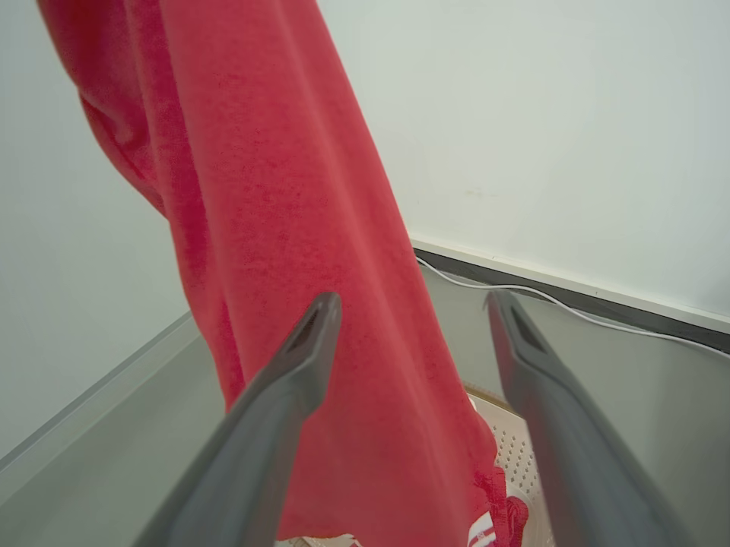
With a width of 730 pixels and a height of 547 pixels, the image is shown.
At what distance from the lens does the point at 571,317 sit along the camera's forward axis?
641 mm

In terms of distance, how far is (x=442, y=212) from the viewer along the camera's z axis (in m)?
0.71

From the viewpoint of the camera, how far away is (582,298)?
608 millimetres

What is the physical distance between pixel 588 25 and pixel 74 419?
0.84m

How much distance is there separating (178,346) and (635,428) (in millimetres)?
698

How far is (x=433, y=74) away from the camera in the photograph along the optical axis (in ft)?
1.90

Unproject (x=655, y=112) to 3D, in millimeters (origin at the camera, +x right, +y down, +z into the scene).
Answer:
(349, -194, 409)

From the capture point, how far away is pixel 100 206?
19.61 inches

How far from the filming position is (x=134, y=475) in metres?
0.48

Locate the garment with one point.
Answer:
(279,189)

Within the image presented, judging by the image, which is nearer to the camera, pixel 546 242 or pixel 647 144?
pixel 647 144

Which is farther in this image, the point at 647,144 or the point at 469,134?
the point at 469,134

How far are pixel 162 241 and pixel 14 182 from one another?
0.18 metres

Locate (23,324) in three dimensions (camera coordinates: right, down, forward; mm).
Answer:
(-414, 62, 479)

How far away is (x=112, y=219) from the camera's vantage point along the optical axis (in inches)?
20.26

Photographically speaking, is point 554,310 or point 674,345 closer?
point 674,345

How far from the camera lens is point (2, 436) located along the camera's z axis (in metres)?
0.50

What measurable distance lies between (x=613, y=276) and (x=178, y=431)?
662mm
